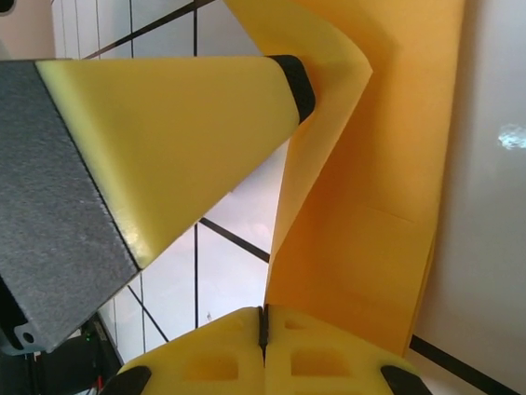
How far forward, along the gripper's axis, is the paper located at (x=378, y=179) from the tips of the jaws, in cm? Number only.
1.4
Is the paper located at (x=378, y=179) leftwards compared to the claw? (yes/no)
no
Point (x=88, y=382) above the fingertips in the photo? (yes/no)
no
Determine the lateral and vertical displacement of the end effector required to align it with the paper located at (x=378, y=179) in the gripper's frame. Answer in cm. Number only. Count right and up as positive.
2.8, 3.5
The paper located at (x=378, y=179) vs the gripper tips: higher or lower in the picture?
higher
